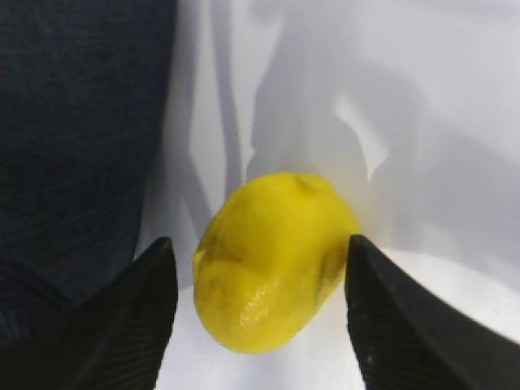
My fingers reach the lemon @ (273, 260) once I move 0.5 cm to the right, 0.1 cm up and 0.0 cm back.
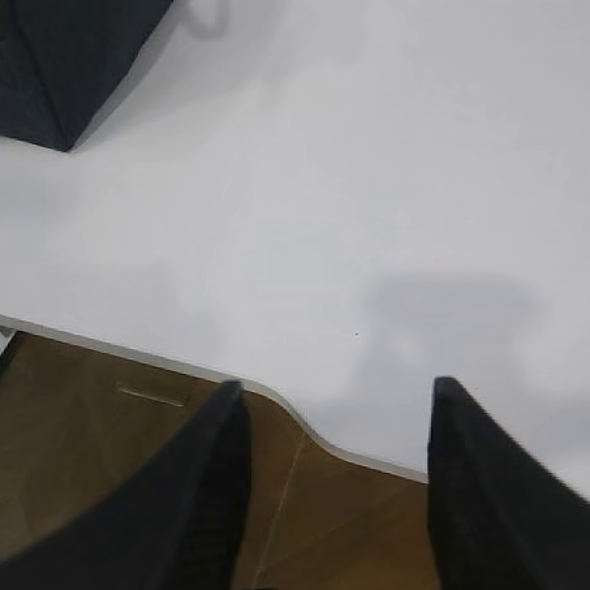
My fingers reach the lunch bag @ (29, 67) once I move 18.0 cm to the left, 3.4 cm up and 31.7 cm forward.
